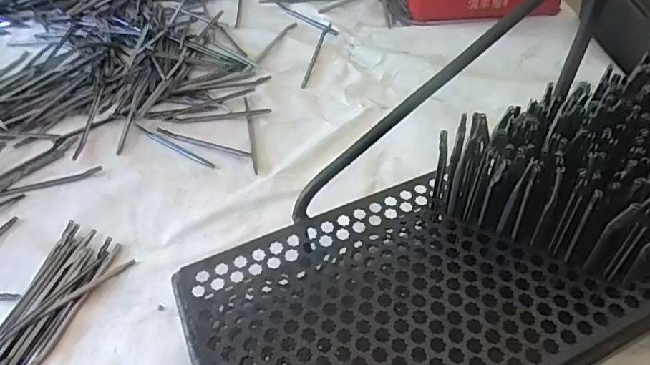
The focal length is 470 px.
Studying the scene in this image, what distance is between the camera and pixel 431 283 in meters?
0.28

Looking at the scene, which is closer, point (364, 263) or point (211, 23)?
point (364, 263)

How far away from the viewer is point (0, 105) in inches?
22.28

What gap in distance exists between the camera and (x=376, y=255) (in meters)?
0.29

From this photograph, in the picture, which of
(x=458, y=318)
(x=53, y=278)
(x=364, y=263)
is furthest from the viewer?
(x=53, y=278)

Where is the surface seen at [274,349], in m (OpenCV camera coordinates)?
(-0.027, 0.090, 0.254)

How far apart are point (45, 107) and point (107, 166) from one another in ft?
0.45

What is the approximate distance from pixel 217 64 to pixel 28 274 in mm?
305

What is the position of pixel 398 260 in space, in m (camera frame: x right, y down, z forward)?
(0.045, 0.048, 0.290)

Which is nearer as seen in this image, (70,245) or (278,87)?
(70,245)

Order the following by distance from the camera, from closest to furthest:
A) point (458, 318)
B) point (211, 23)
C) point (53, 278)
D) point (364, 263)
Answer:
point (458, 318) < point (364, 263) < point (53, 278) < point (211, 23)

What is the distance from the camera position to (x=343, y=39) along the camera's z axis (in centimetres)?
60.4

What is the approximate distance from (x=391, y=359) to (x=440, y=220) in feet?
0.32

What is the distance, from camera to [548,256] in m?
0.29

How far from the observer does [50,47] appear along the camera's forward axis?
2.126 feet

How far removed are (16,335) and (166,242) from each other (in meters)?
0.13

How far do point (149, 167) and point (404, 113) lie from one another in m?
0.30

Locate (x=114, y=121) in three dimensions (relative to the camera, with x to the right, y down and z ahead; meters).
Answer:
(-0.234, -0.068, 0.527)

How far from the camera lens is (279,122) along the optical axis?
1.682 ft

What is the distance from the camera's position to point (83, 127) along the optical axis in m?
0.53

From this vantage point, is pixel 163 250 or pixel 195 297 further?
pixel 163 250

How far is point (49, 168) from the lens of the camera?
498 millimetres

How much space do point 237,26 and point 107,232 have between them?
13.18 inches
